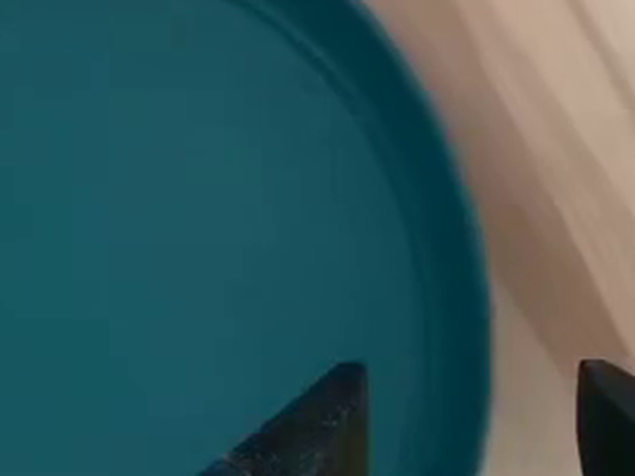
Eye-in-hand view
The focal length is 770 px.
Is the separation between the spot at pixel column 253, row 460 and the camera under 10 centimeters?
yes
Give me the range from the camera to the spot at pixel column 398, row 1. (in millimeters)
184
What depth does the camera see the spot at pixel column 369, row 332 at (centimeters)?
16.6
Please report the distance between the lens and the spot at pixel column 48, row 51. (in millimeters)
195
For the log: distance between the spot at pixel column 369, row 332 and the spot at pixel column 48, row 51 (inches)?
4.1
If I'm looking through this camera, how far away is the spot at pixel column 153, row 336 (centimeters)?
18.6
